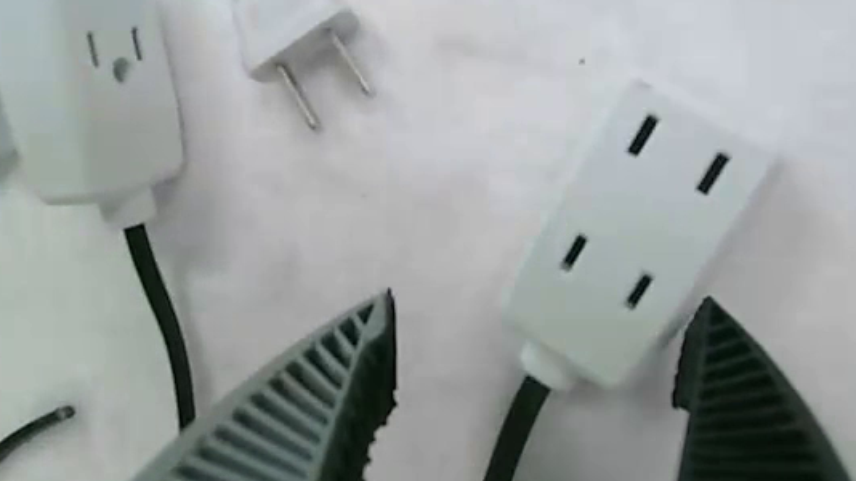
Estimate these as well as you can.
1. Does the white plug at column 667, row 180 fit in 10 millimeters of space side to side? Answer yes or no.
No
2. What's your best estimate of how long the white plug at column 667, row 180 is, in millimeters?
About 57 millimeters
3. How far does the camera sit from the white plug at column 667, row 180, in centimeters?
About 12.6 centimeters
